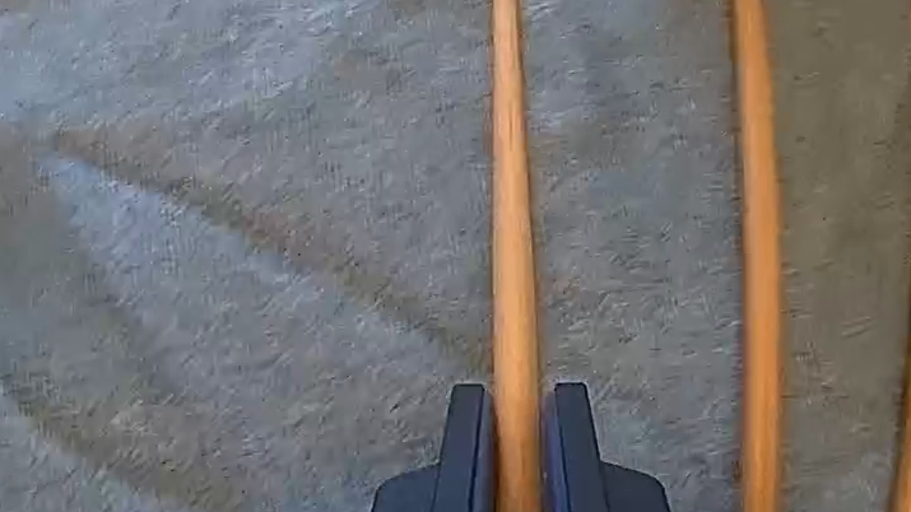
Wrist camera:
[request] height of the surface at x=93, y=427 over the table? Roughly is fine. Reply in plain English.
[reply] It's 0 millimetres up.
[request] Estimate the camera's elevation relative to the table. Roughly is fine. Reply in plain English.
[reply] The camera is at 136 millimetres.
